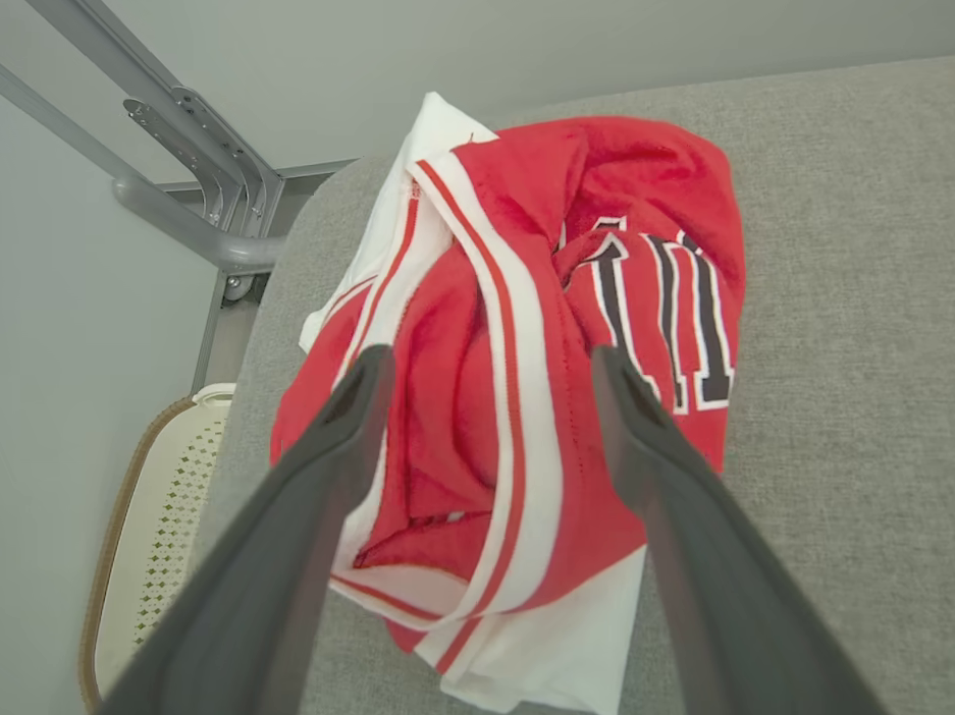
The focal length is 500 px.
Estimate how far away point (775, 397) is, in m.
0.16
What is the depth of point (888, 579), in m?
0.13
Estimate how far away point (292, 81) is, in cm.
56.7
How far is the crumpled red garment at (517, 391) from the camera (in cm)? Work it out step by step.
Physical size ≈ 20.5 cm
Endpoints: (408, 653), (632, 118)
Size in pixels = √((632 − 408)² + (653 − 118)²) = 580 px
Depth = focal length × physical size / size in pixels = 500 × 20.5 / 580 = 17.7 cm
